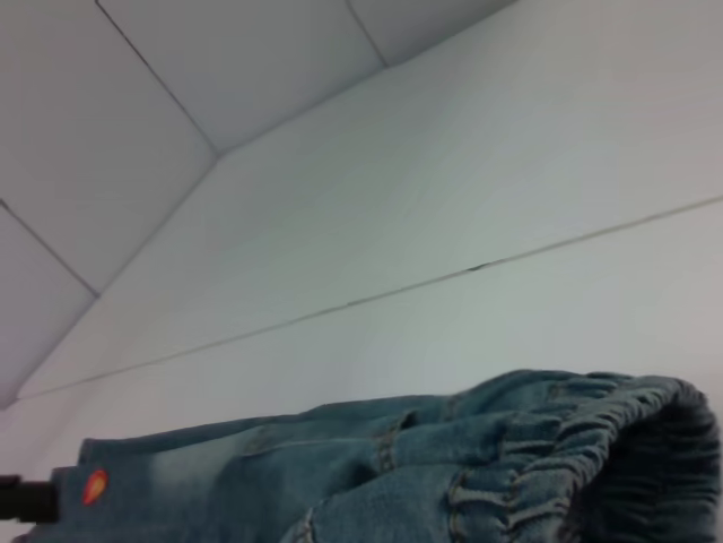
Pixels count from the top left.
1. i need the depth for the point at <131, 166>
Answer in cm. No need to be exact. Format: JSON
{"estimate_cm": 110}
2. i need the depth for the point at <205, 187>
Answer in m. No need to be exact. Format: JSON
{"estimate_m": 1.16}
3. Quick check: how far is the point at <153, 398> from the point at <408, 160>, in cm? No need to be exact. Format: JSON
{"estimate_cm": 34}
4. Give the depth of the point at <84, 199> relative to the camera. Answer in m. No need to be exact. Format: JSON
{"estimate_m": 1.02}
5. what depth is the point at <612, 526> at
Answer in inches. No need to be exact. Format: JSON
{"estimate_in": 9}
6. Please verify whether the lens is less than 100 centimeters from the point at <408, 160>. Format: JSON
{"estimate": true}
